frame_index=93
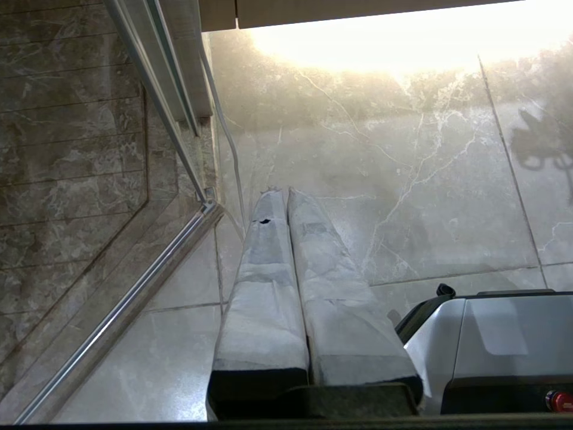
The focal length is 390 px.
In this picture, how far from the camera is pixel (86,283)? 63.0 centimetres
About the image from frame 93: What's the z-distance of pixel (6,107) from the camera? 71.0 centimetres
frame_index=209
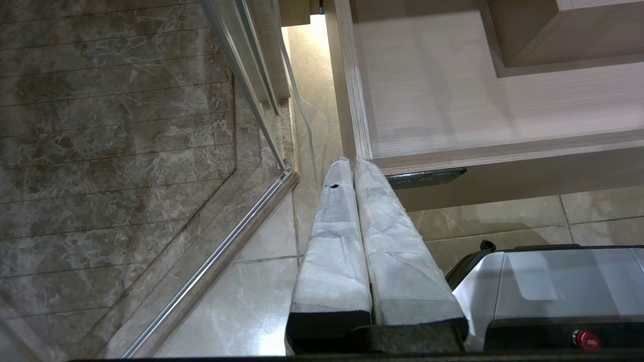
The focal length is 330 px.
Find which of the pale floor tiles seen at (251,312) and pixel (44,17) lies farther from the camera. pixel (44,17)
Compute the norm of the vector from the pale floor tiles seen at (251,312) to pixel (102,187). 40.9 centimetres
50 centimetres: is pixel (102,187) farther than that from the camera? yes
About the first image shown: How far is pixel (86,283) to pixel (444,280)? 62.0 centimetres
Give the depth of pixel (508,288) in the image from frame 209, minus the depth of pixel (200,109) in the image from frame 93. -24.7 centimetres
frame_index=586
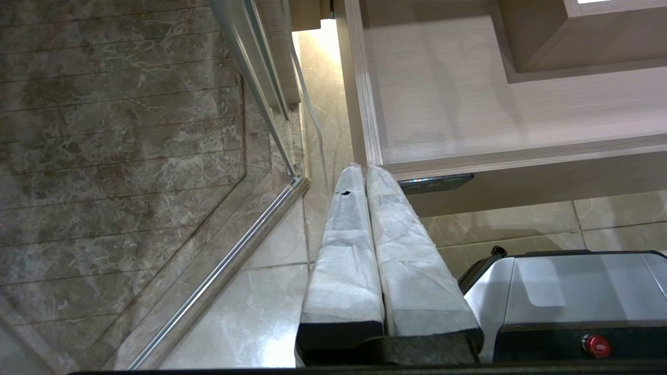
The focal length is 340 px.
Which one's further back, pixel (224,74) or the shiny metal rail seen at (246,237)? pixel (224,74)
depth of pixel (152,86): 77.9 centimetres
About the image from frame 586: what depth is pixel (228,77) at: 78.3 centimetres
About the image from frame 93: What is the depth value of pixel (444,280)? 70.1 centimetres
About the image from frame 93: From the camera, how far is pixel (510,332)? 45.5 centimetres
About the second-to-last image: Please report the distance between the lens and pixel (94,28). 80.9 centimetres
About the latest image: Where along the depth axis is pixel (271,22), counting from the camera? 48.9 centimetres
